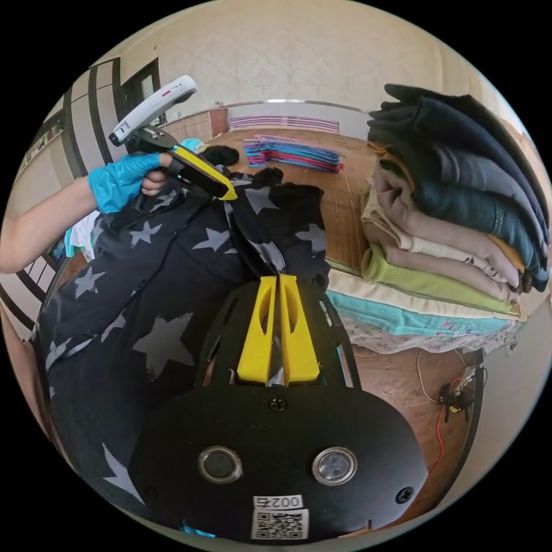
Question: Of the spot at (x=226, y=156) and the spot at (x=388, y=165), which has the smaller depth? Tell me briefly.
Answer: The spot at (x=388, y=165) is closest.

Question: Could you estimate how far the spot at (x=154, y=235) is from the camera, in centimeters? Tell me briefly.
Answer: About 25.4 cm.

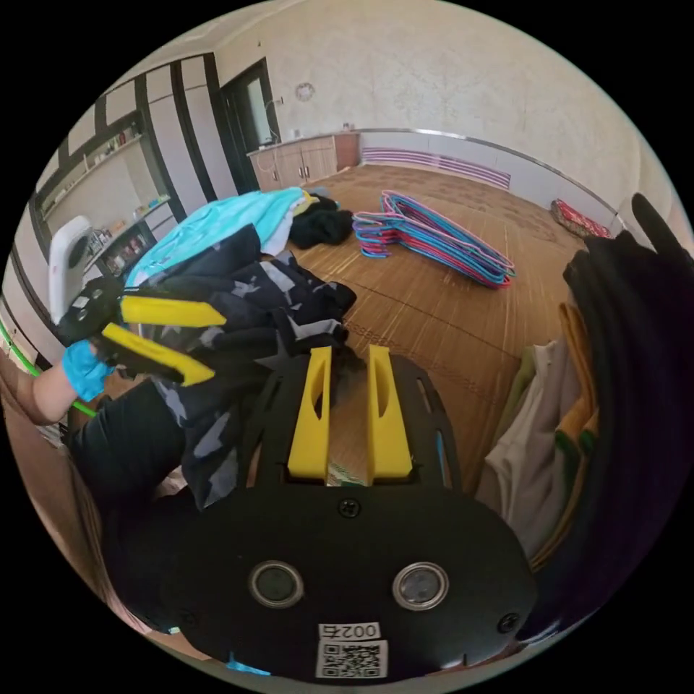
Question: Of the spot at (x=228, y=388) and the spot at (x=394, y=177), which has the smaller depth? Tell me briefly.
Answer: The spot at (x=228, y=388) is closest.

Question: Could you estimate how far the spot at (x=356, y=238) is from the camera, in centimeters? Tell me briefly.
Answer: About 48.3 cm.

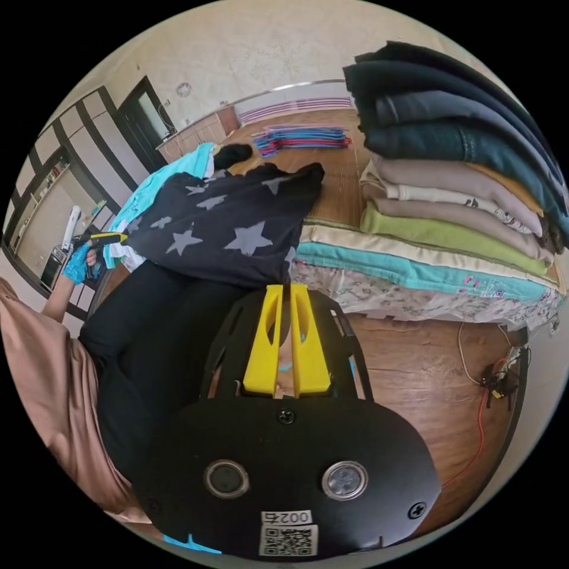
Question: Of the spot at (x=157, y=175) and the spot at (x=414, y=286), which has the smaller depth? Tell me briefly.
Answer: The spot at (x=414, y=286) is closest.

Question: Could you estimate how far the spot at (x=363, y=223) is from the camera, in centimeters? Tell me briefly.
Answer: About 24.3 cm.

